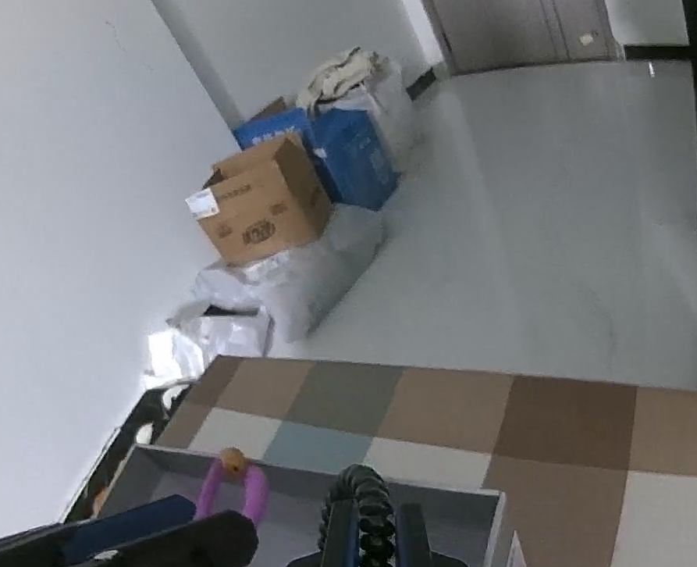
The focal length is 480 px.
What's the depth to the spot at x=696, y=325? 65.3 cm
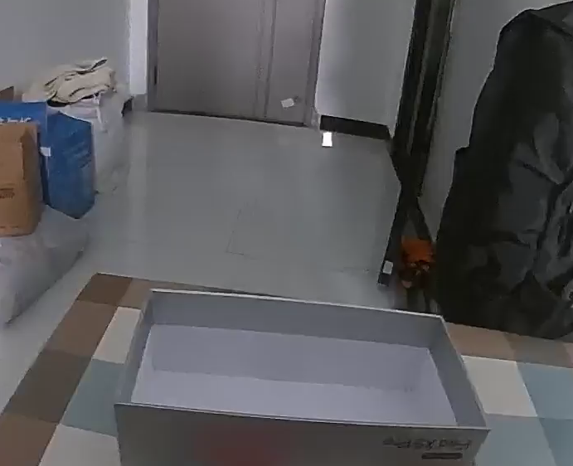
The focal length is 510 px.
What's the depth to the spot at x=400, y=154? 222.6 cm
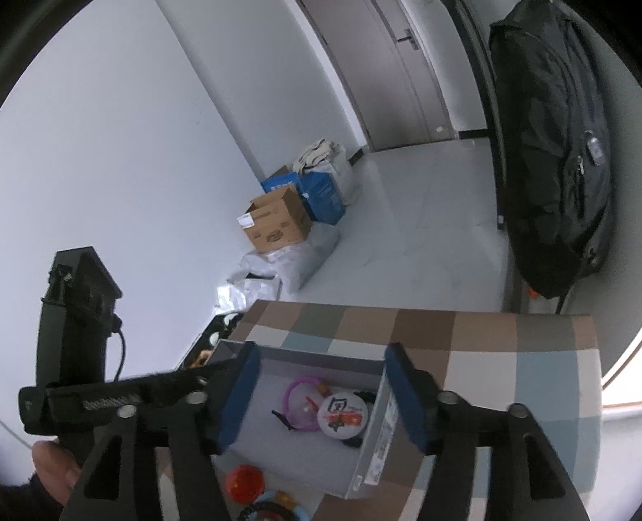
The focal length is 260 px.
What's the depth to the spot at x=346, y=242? 121.8 cm
